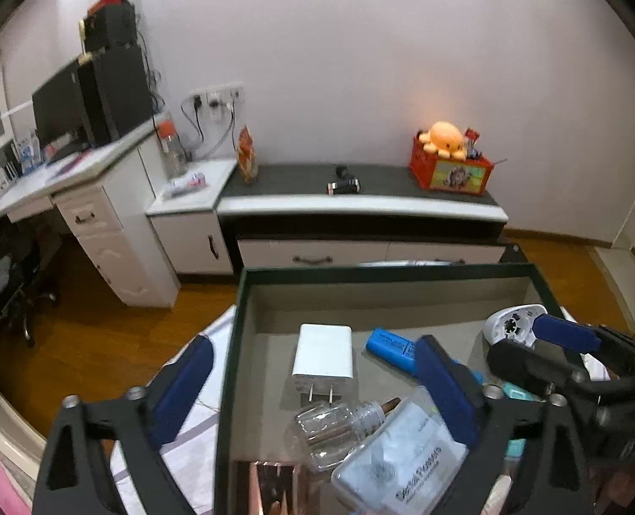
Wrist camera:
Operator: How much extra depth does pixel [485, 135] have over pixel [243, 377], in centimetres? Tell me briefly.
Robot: Roughly 84.4 cm farther from the camera.
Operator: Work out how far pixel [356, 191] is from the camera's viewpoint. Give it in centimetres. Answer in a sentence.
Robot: Pixel [356, 191] sits about 94.5 cm away.
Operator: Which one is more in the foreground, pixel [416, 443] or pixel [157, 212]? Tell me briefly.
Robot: Pixel [416, 443].
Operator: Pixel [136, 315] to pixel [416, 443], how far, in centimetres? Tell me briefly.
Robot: Straight line: 129.0 cm.
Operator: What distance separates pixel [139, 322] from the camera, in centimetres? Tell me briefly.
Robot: 98.3 cm or so.
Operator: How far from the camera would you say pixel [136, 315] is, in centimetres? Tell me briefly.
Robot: 100.8 cm, roughly.
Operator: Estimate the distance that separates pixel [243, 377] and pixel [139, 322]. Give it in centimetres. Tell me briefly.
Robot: roughly 114.7 cm
